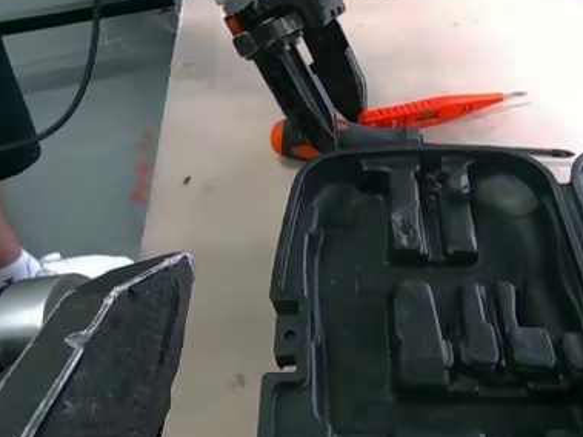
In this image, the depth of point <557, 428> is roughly 23 cm.
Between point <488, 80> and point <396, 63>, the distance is 7 cm.
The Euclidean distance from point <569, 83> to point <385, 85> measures 12 cm.
